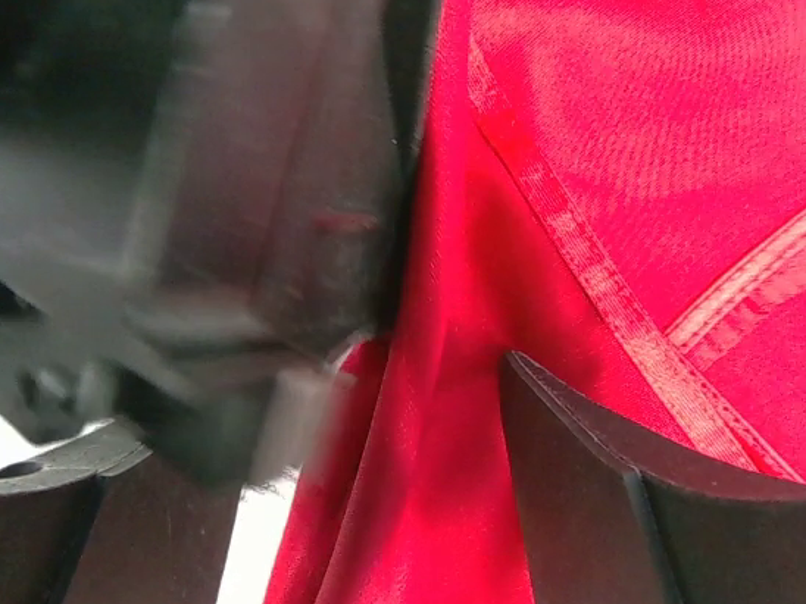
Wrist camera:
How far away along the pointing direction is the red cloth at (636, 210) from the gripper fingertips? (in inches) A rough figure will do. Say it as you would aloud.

One inch.

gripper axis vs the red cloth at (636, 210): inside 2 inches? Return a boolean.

False

